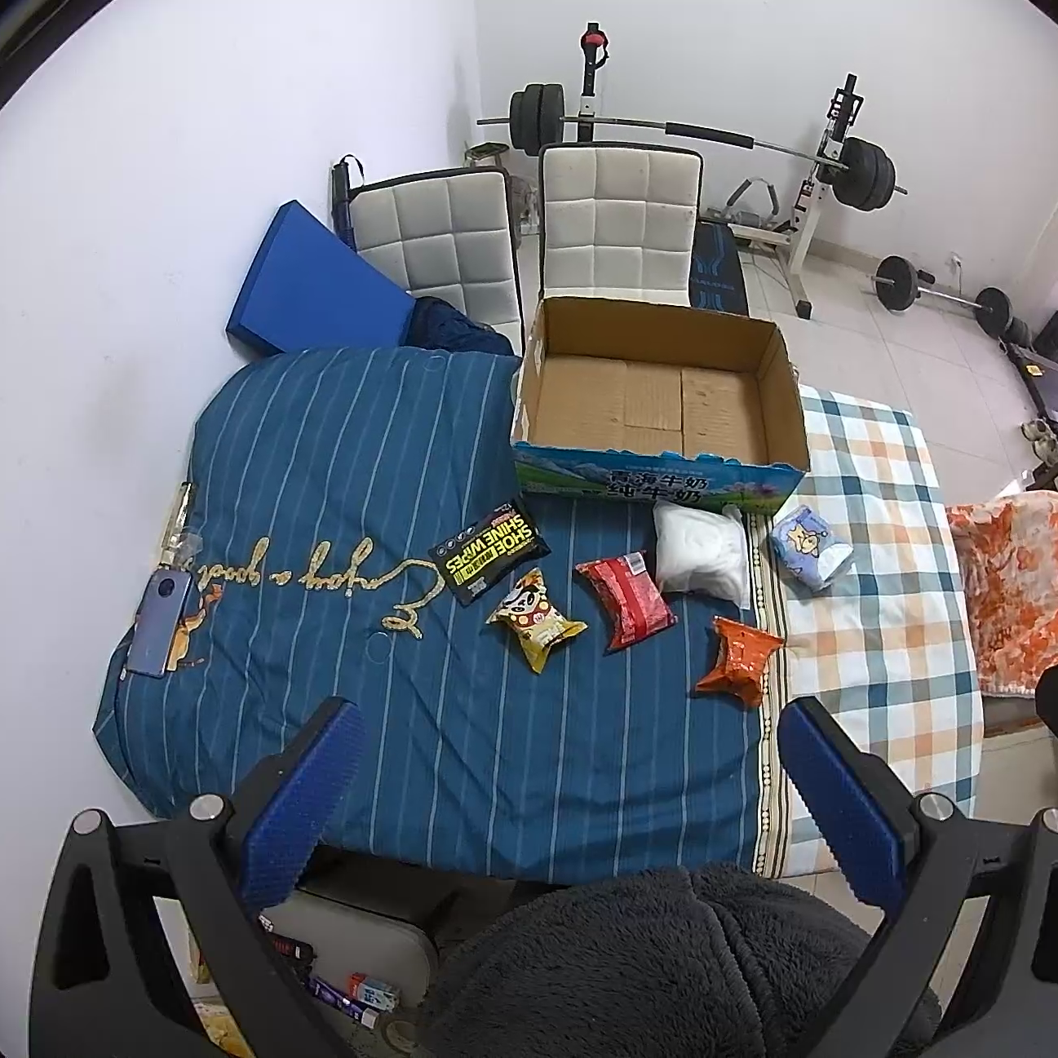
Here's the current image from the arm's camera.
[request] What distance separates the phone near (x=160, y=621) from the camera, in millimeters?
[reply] Maybe 504 millimeters.
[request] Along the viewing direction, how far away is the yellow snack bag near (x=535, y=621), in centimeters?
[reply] About 51.5 centimeters.
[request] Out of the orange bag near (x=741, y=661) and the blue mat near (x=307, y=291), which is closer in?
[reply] Looks like the orange bag.
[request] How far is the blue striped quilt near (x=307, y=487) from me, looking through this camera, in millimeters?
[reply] Close to 603 millimeters.
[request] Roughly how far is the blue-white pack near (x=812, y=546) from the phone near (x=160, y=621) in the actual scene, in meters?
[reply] They're about 0.852 meters apart.
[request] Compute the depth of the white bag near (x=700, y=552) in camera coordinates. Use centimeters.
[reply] The white bag near (x=700, y=552) sits about 53.5 centimeters away.
